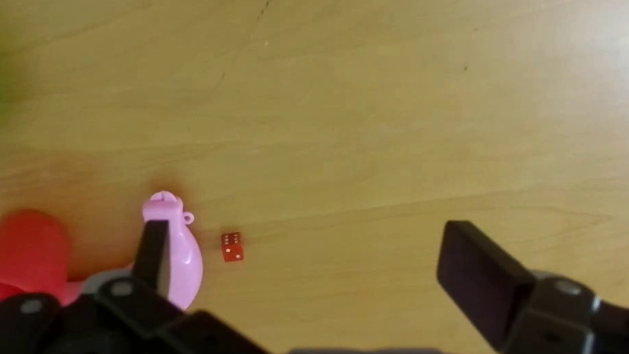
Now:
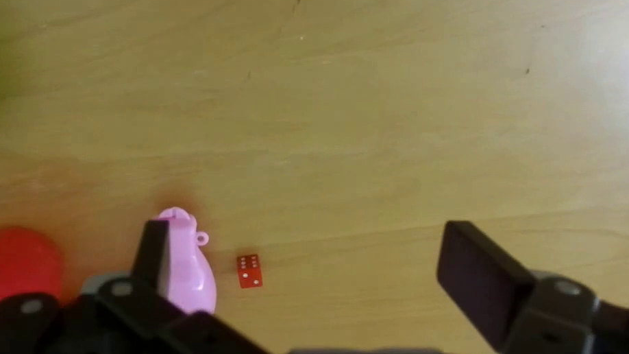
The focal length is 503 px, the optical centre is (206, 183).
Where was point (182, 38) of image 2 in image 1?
[165, 46]
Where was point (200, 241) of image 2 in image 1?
[186, 220]
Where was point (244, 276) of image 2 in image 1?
[227, 251]
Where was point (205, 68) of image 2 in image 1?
[186, 72]
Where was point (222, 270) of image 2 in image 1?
[208, 247]
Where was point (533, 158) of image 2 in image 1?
[477, 144]
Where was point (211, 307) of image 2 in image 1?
[198, 280]
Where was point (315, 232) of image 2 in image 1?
[289, 212]
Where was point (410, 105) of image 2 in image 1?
[365, 100]
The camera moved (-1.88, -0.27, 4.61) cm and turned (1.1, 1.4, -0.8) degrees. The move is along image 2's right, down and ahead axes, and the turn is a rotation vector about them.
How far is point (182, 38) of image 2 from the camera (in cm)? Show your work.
Match in image 1: (165, 46)
Lens distortion: small
Without the rotation = (165, 46) rotated by (-1.1, -1.4, 0.8) degrees = (155, 55)
Shift in x = 155 − 182 = -27 px
Pixels from centre = 155 − 206 = -51 px
Depth = (focal length × move right − pixels from centre × move ahead) ÷ shift = (503 × (-1.88) − (-51) × 4.61) ÷ (-27) = (-945.64 − (-235.11)) ÷ (-27) = -710.53 ÷ (-27) = 26.3 cm
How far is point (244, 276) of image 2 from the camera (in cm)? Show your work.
Match in image 1: (227, 251)
Lens distortion: small
Without the rotation = (227, 251) rotated by (-1.1, -1.4, 0.8) degrees = (214, 261)
Shift in x = 214 − 244 = -30 px
Pixels from centre = 214 − 206 = 8 px
Depth = (focal length × move right − pixels from centre × move ahead) ÷ shift = (503 × (-1.88) − 8 × 4.61) ÷ (-30) = (-945.64 − 36.88) ÷ (-30) = -982.52 ÷ (-30) = 32.8 cm
